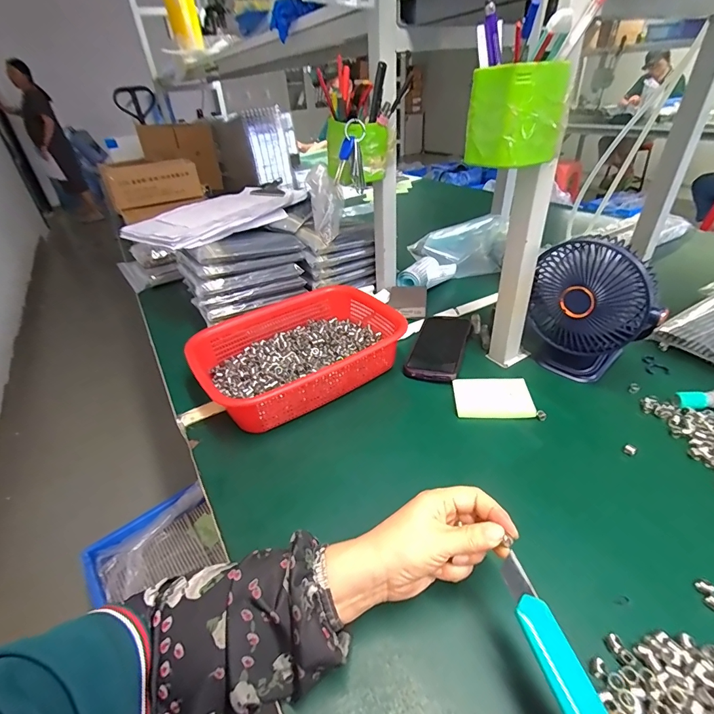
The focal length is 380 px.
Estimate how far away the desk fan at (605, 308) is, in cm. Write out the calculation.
Opposite edges: (594, 235), (594, 381)
True span ≈ 19.6 cm
Span in the image = 381 - 235 = 146 px
Distance = focal length · true span / span in the image = 380 · 19.6 / 146 = 51.0 cm
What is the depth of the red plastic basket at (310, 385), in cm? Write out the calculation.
Opposite edges: (208, 397), (399, 312)
True span ≈ 31.3 cm
Span in the image = √((399 - 208)² + (397 - 312)²) = 209 px
Distance = focal length · true span / span in the image = 380 · 31.3 / 209 = 56.9 cm
